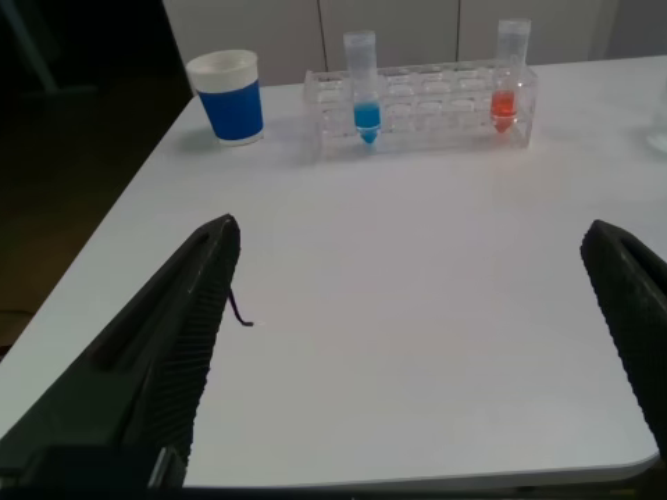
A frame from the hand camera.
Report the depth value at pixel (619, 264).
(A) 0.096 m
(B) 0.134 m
A

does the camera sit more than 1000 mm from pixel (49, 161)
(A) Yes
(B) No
A

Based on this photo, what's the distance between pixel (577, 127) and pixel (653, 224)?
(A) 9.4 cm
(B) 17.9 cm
B

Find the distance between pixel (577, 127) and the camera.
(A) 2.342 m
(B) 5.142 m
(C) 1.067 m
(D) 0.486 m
D

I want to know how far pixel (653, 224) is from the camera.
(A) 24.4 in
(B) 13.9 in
B

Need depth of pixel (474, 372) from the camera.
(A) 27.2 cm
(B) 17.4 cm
A

